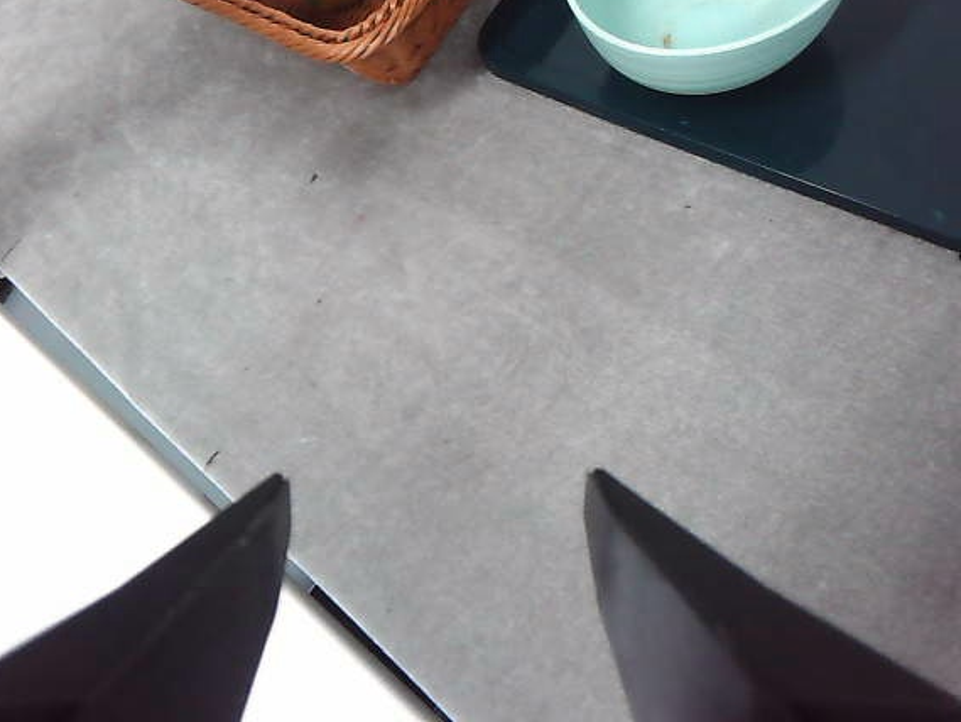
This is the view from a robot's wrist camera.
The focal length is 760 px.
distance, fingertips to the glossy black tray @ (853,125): 28 cm.
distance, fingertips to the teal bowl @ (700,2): 33 cm.
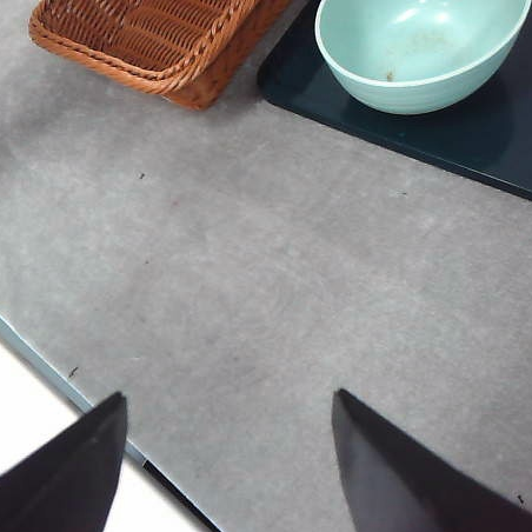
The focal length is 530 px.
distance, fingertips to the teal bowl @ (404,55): 33 cm.
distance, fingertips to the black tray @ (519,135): 28 cm.
